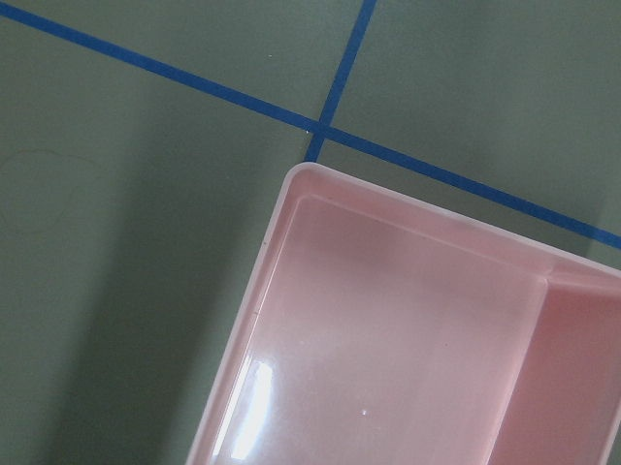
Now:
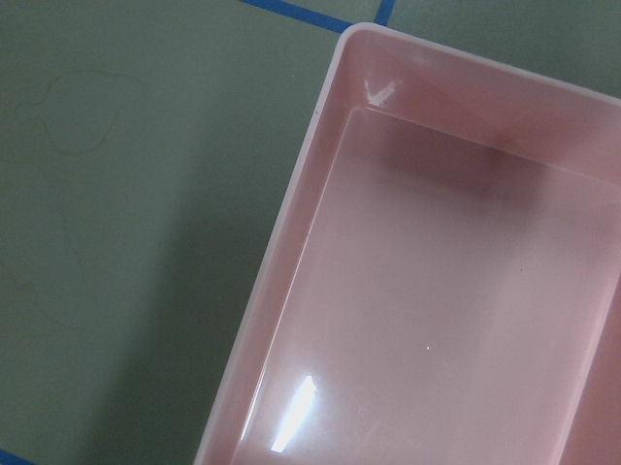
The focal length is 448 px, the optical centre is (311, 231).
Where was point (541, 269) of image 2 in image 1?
[461, 343]
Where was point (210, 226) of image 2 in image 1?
[165, 303]
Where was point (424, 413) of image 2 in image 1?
out of view
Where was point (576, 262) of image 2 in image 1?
[491, 336]
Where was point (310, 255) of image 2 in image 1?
[260, 331]
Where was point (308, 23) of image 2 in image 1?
[259, 113]
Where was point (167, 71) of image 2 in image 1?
[121, 153]
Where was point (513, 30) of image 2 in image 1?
[445, 129]
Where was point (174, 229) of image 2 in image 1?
[130, 306]
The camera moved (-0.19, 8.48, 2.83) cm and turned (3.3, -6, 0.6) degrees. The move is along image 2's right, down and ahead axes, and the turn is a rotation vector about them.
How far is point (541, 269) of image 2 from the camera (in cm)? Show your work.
Same point in image 1: (461, 343)
Lens distortion: small
Corrected for the turn = (461, 343) rotated by (-3.3, 6, -0.6) degrees = (520, 374)
Disparity in y = 374 - 269 = 105 px
Pixels from centre = 374 - 231 = 143 px
Depth = (focal length * move down - pixels from centre * move ahead) / disparity = (448 * 8.48 - 143 * 2.83) / 105 = (3799.04 - 404.69) / 105 = 3394.35 / 105 = 32.3 cm
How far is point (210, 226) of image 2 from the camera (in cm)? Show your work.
Same point in image 1: (165, 303)
Lens distortion: small
Corrected for the turn = (165, 303) rotated by (-3.3, 6, -0.6) degrees = (215, 329)
Disparity in y = 329 - 226 = 103 px
Pixels from centre = 329 - 231 = 98 px
Depth = (focal length * move down - pixels from centre * move ahead) / disparity = (448 * 8.48 - 98 * 2.83) / 103 = (3799.04 - 277.34) / 103 = 3521.7 / 103 = 34.2 cm
